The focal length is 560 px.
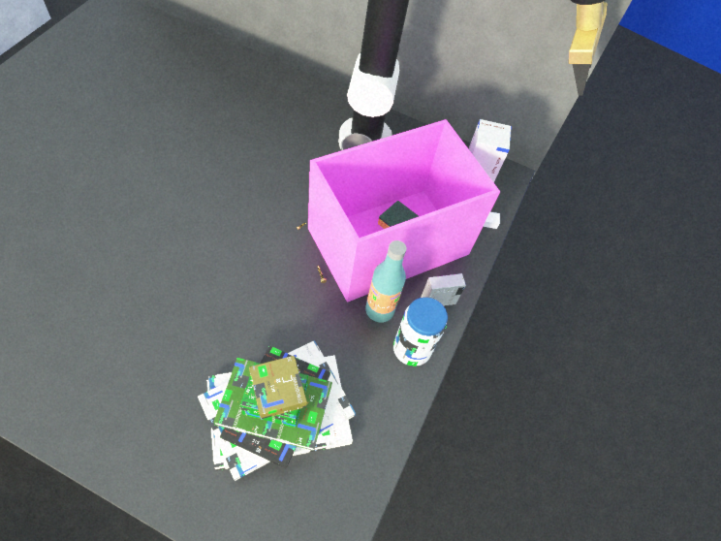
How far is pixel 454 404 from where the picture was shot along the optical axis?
1910mm

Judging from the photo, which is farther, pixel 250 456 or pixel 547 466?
pixel 547 466

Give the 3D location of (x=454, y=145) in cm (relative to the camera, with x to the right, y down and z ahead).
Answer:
(18.8, -25.1, 112.1)

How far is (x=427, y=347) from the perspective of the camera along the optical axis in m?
1.004

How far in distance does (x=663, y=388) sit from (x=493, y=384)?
63.2 centimetres

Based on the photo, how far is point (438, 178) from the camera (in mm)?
1225

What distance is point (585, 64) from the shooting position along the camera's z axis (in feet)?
3.363

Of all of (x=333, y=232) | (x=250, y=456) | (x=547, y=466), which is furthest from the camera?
(x=547, y=466)

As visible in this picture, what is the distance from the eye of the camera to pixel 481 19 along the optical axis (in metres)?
1.257

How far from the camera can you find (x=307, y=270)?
1.170m

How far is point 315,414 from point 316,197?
0.411 metres

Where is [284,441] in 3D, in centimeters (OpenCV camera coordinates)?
(-12.8, 28.7, 93.2)

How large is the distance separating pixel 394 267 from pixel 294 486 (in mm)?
413

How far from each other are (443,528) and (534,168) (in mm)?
1109

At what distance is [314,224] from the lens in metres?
1.167

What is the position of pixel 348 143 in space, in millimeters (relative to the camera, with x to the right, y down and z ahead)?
(-28, -289, 1261)

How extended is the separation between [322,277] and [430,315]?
28.0 cm

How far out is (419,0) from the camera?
1.290 metres

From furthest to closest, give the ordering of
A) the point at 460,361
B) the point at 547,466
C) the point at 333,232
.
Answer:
the point at 460,361, the point at 547,466, the point at 333,232

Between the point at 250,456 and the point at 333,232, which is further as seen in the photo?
the point at 333,232

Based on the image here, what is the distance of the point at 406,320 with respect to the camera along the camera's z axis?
3.221ft

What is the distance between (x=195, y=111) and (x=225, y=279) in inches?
19.32

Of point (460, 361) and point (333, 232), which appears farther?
point (460, 361)
